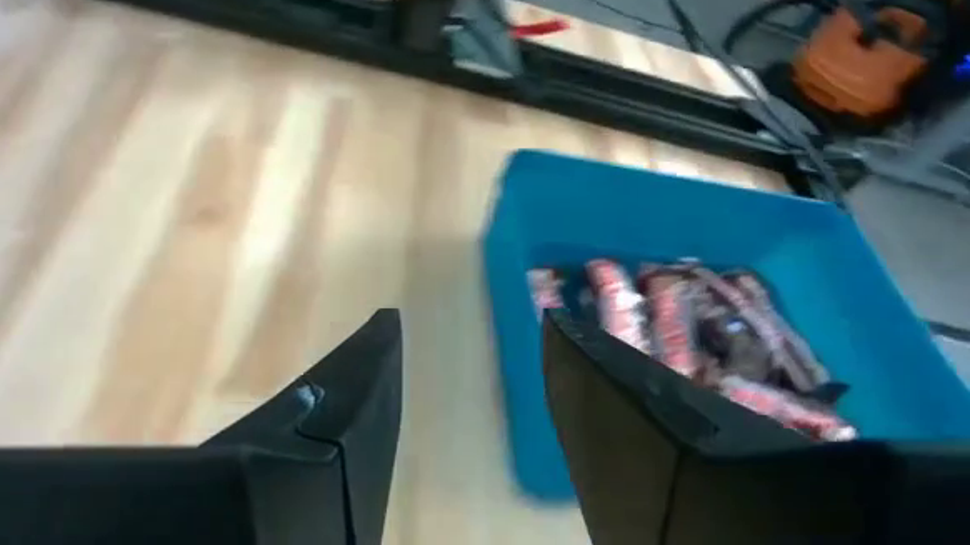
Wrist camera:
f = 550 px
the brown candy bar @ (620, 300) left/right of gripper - Right.
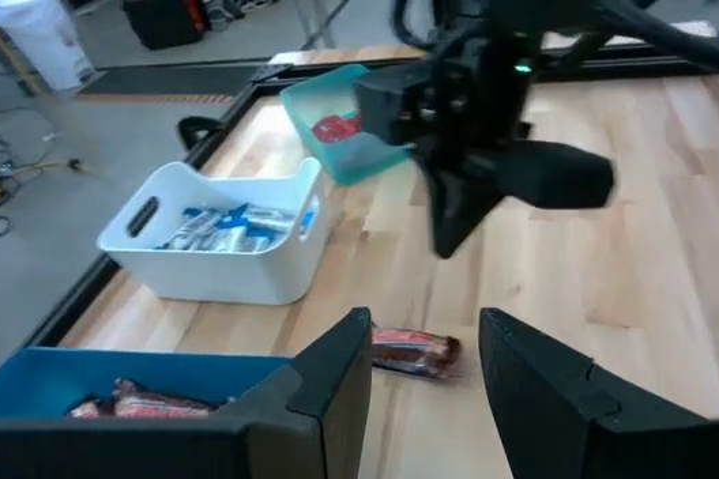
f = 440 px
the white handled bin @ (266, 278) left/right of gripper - Left.
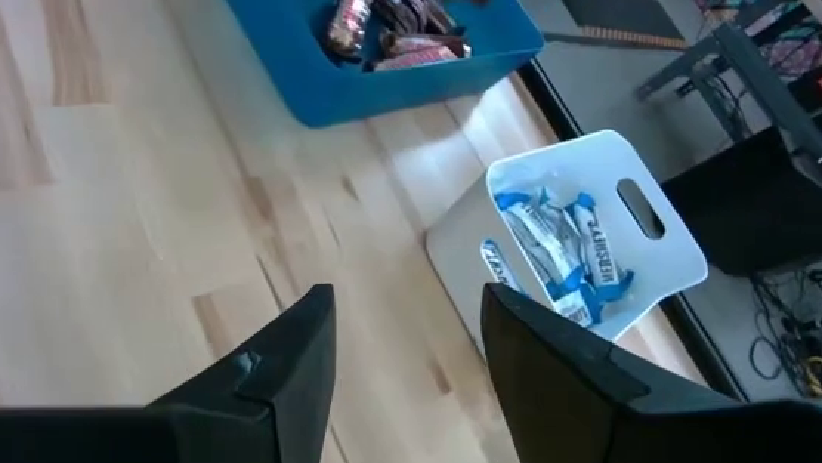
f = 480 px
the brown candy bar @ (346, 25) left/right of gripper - Left.
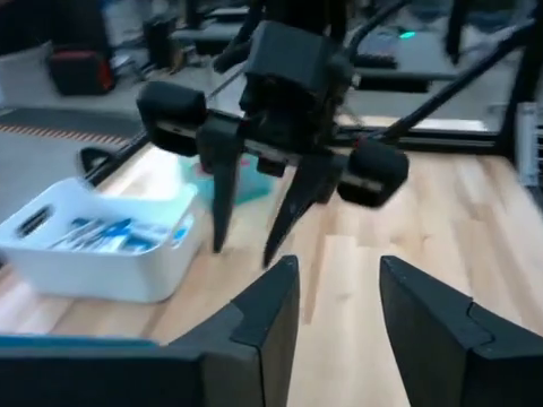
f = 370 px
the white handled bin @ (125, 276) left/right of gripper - Left.
